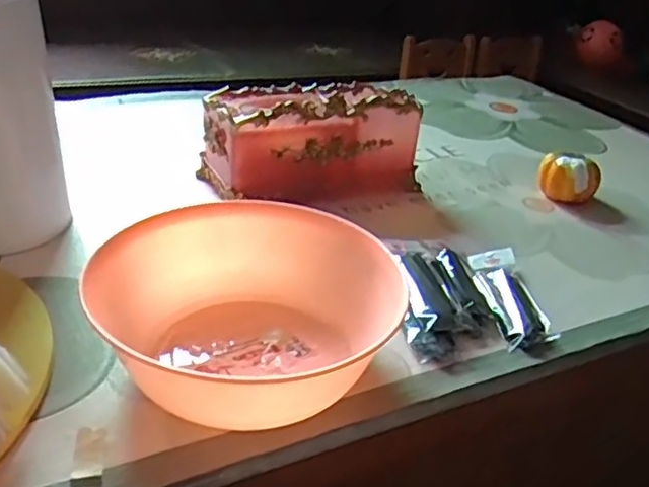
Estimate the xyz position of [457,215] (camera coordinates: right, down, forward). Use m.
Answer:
(0.167, -0.035, 0.812)

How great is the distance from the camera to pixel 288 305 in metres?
0.595

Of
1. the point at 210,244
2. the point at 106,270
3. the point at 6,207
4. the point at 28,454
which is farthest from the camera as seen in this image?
the point at 6,207

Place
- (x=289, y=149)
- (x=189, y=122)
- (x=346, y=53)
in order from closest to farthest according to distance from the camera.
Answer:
(x=289, y=149) → (x=189, y=122) → (x=346, y=53)

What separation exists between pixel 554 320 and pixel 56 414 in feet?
1.673

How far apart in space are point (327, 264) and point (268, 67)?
154.6 cm

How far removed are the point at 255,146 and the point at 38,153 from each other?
227 millimetres

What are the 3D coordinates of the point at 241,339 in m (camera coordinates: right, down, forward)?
(-0.071, 0.083, 0.567)

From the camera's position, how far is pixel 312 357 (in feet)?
1.823

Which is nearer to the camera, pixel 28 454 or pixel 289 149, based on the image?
pixel 28 454

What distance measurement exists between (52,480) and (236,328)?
191mm

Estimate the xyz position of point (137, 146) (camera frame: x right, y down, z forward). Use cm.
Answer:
(-26.6, -13.8, 94.2)

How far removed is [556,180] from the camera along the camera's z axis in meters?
0.861

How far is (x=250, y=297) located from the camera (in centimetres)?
59.7

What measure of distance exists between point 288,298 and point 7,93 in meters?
0.333

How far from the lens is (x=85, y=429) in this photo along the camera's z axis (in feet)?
1.522

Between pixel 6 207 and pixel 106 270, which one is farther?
pixel 6 207

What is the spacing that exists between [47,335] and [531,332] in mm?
422

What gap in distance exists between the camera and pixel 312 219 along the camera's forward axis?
593mm

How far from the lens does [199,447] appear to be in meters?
0.466

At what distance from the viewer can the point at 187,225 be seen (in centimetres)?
58.6

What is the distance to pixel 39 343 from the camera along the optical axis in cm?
54.6

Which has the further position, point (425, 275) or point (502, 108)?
point (502, 108)
